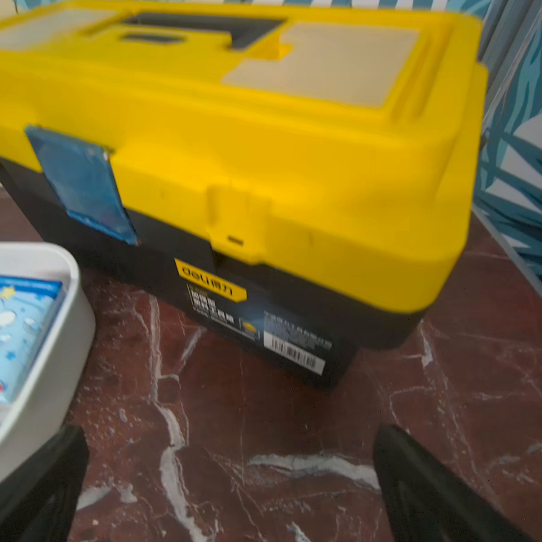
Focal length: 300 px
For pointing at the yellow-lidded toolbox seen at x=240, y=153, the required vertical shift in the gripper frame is up.
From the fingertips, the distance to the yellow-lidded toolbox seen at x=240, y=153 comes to 0.094 metres.
